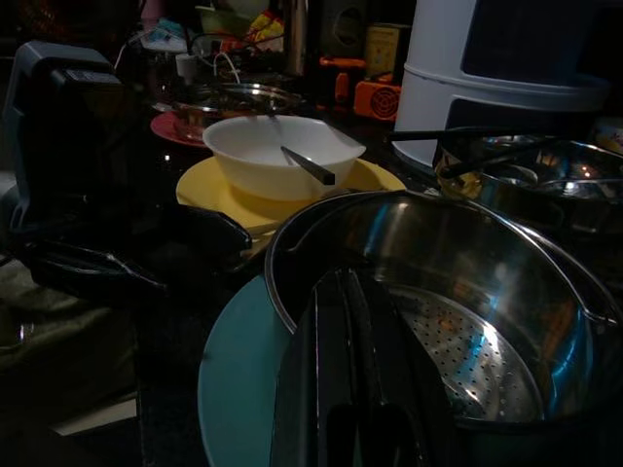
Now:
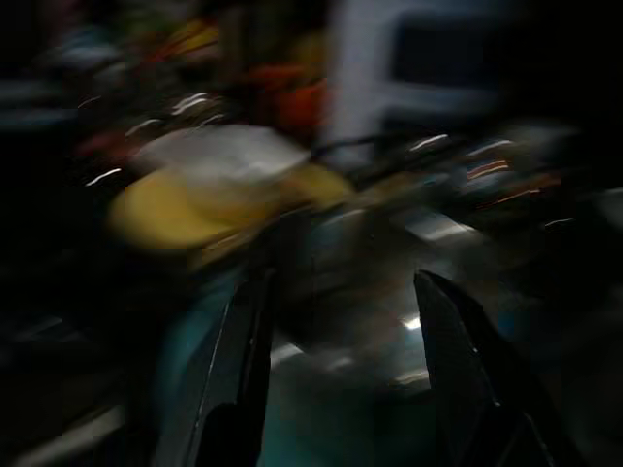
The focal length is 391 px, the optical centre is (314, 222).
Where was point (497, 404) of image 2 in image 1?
on the gripper
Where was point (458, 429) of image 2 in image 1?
on the gripper
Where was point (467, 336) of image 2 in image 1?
on the gripper
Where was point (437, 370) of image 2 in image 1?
on the gripper
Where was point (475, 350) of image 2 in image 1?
on the gripper
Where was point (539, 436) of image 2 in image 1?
on the gripper
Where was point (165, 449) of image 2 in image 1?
on the gripper
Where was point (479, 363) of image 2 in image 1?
on the gripper
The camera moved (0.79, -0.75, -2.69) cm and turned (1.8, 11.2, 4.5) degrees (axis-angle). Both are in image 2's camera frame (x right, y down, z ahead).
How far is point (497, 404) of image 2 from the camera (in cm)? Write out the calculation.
Same point in image 1: it moves with the camera, so can't triangulate
Estimated depth ~ 6.6 cm
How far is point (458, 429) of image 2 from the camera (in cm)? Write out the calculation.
Same point in image 1: it moves with the camera, so can't triangulate
Estimated depth ~ 7.7 cm
